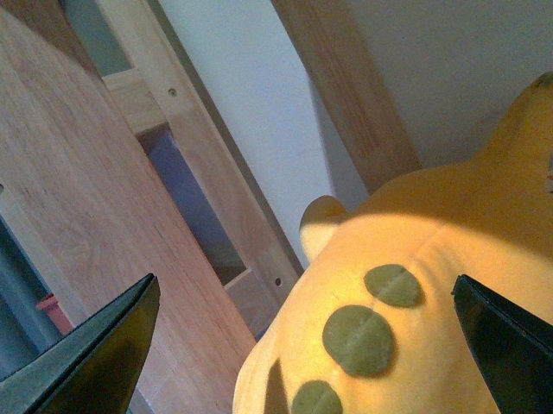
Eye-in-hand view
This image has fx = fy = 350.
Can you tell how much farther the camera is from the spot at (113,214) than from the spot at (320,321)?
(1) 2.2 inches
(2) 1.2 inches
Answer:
1
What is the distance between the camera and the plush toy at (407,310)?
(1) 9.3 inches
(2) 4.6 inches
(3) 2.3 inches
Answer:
2
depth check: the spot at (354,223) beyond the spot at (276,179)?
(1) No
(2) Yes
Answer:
1
